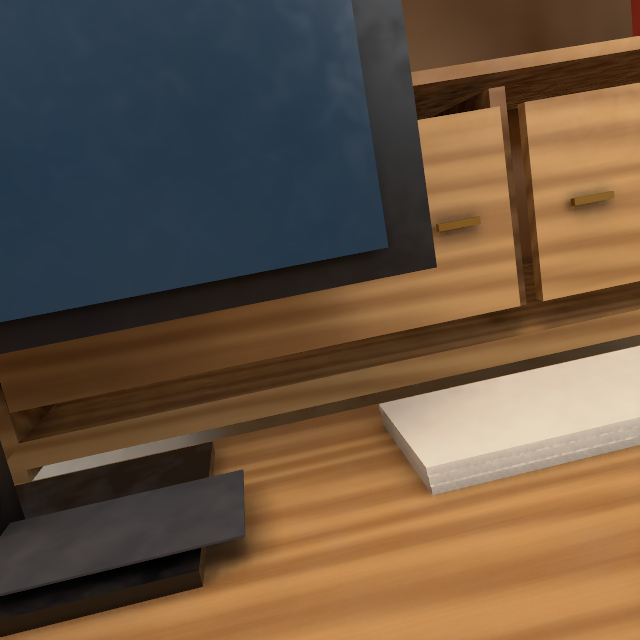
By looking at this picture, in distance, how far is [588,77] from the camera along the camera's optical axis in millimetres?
1033

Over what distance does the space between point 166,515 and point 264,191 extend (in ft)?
0.99

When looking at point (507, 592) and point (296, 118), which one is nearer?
point (507, 592)

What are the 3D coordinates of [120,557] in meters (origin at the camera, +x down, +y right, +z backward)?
(0.193, -0.162, -0.456)

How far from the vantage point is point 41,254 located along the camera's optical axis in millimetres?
457

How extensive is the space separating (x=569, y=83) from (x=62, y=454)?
42.84 inches

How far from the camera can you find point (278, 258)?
1.590ft

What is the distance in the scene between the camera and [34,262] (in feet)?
1.50

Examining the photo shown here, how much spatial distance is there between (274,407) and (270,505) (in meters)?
0.27

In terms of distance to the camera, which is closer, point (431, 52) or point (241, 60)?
point (241, 60)

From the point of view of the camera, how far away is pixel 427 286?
0.80 metres

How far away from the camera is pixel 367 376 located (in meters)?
0.83

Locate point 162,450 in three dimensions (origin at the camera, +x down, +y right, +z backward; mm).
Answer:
(354, -427, -1527)

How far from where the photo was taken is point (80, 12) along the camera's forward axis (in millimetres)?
429

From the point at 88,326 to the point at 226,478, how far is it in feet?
0.65

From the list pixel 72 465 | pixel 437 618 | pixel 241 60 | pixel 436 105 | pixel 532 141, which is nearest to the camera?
pixel 437 618

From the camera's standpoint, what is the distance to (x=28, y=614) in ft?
1.42

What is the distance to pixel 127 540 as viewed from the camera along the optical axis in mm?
480

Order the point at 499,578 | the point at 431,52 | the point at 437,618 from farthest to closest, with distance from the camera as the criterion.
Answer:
the point at 431,52 → the point at 499,578 → the point at 437,618

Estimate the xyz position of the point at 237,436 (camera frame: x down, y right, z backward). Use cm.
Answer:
(15.3, -10.8, -73.9)

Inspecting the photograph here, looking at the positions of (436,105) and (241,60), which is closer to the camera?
(241,60)

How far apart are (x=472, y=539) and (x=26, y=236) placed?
431mm

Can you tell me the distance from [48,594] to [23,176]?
0.33 meters
